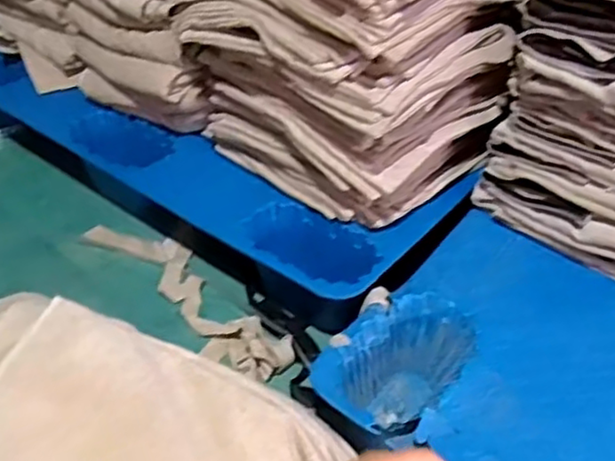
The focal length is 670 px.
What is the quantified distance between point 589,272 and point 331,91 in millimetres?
479

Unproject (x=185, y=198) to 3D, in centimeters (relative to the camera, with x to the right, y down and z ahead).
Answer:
(-20.7, -5.4, 113.5)

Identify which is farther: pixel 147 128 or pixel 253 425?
pixel 147 128

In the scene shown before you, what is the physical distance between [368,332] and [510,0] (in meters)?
0.577

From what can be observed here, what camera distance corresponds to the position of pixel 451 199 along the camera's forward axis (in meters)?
1.111

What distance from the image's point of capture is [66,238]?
4.020 ft

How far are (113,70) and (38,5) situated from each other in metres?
0.250

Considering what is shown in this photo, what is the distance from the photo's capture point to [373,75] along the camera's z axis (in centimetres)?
92.6

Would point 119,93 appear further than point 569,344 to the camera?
Yes

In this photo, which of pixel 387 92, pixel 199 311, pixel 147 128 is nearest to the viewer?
pixel 387 92

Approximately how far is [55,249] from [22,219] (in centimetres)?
11.6

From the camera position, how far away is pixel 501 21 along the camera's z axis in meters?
1.076

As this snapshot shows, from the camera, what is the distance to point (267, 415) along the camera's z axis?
0.732 m

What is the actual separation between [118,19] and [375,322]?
0.710 meters

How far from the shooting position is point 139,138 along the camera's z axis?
4.089 feet

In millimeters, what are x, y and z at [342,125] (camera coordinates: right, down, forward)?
(51, -151, 957)

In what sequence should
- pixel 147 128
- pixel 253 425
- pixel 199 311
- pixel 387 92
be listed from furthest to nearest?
pixel 147 128, pixel 199 311, pixel 387 92, pixel 253 425

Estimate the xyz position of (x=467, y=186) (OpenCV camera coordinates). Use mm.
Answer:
(270, -74, 1122)

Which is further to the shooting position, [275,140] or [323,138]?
[275,140]

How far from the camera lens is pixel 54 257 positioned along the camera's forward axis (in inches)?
46.92

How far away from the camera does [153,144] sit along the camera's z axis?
1230mm

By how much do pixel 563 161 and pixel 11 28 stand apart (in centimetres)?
113.4

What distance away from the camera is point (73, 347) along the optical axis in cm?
72.1
